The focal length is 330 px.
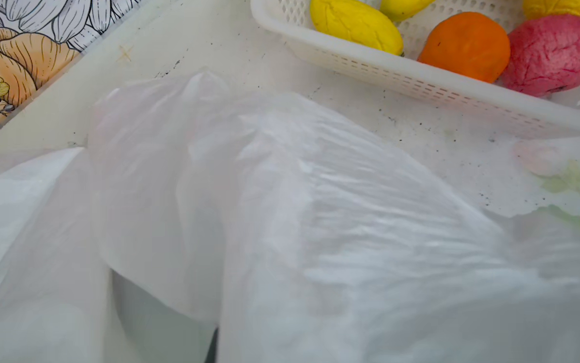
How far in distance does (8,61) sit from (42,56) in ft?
0.153

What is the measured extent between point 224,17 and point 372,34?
0.208 m

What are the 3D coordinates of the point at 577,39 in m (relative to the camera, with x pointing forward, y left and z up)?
(0.321, -0.242, 0.115)

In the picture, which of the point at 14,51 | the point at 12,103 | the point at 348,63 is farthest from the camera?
the point at 12,103

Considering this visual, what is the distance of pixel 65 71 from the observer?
0.466m

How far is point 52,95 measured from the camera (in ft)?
1.455

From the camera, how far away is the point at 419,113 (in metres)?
0.392

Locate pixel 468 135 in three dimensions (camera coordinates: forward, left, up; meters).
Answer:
(0.382, -0.184, 0.047)

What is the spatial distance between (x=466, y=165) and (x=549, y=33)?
12.5 centimetres

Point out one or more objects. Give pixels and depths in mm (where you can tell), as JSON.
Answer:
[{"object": "rigid white basket", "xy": [384, 77]}, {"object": "plastic bag", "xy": [333, 264]}, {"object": "orange fruit", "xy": [464, 46], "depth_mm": 325}, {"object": "pink-red fruit", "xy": [553, 53], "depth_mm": 323}]

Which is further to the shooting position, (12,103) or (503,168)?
(12,103)

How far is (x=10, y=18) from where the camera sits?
14.70 inches

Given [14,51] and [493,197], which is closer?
[493,197]

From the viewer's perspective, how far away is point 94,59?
0.450m

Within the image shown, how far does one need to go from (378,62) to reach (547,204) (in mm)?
212

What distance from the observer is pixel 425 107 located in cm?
39.3

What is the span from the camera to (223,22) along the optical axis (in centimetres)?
44.2

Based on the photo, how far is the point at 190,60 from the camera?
0.433 meters
